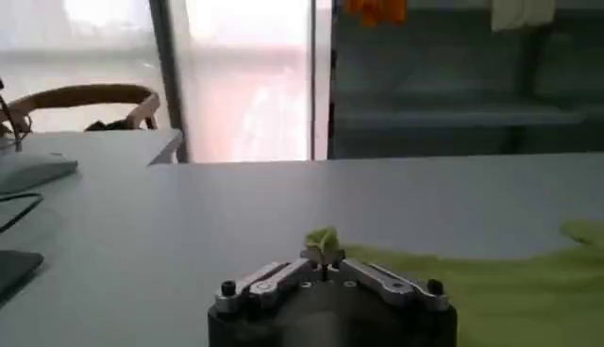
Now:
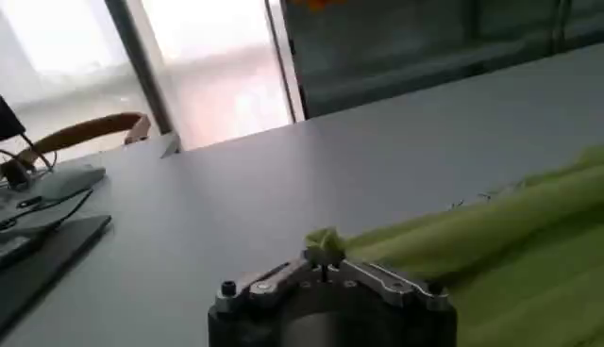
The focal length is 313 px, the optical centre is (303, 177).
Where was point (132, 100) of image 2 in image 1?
[149, 73]
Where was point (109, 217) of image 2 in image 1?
[40, 257]
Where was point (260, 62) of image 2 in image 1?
[290, 65]
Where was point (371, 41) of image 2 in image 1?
[414, 72]
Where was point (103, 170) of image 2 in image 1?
[73, 164]
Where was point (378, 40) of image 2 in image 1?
[422, 72]
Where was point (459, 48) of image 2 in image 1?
[508, 103]
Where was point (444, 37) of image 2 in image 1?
[492, 86]
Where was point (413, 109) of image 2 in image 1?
[478, 185]
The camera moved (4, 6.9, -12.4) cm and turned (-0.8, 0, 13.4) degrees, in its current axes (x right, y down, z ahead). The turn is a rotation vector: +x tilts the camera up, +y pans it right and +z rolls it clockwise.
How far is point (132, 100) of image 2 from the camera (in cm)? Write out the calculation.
Same point in image 1: (149, 73)
Lens distortion: small
Corrected for the turn = (149, 73) rotated by (0.8, 0, -13.4) degrees = (128, 107)
Disparity in y = 107 − 100 = 7 px, too small to triangulate
Depth by eye ≈ 166.7 cm
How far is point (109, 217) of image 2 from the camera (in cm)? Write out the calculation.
Same point in image 1: (40, 257)
Lens distortion: small
Corrected for the turn = (40, 257) rotated by (0.8, 0, -13.4) degrees = (66, 311)
Disparity in y = 311 − 217 = 94 px
Pixels from centre = 311 − 177 = 134 px
Depth = (focal length × move down − pixels from centre × move ahead) ÷ disparity = (313 × 6.9 − 134 × (-12.4)) ÷ 94 = (2159.7 − (-1661.6)) ÷ 94 = 3821.3 ÷ 94 = 40.7 cm
